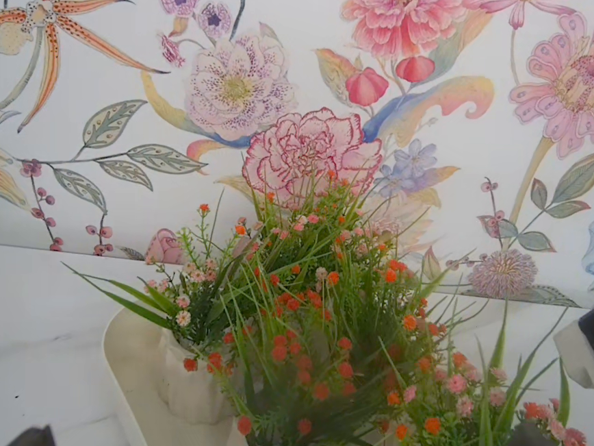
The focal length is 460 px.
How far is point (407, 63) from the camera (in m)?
0.470
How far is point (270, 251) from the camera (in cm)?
39.7
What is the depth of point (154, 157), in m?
0.531
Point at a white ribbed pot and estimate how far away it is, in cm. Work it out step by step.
Position in the image: (194, 399)
Endpoints: (158, 347), (213, 423)
Size in the image = sqrt((213 - 158)^2 + (423 - 347)^2) = 94 px
Actual size ≈ 8.6 cm
Distance = focal length * actual size / size in the image = 460 * 8.6 / 94 = 42.1 cm
